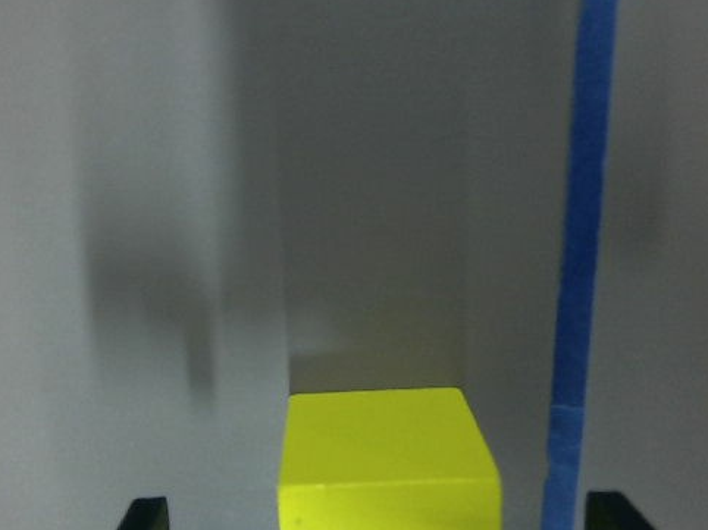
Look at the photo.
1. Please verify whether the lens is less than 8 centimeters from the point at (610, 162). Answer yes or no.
no
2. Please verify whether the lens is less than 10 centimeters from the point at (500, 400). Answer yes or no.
no
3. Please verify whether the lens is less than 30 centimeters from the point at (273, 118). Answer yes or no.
yes
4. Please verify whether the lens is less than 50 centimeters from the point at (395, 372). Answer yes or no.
yes
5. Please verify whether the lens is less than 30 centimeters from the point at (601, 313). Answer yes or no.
yes
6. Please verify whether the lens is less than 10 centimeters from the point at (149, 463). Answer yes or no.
no
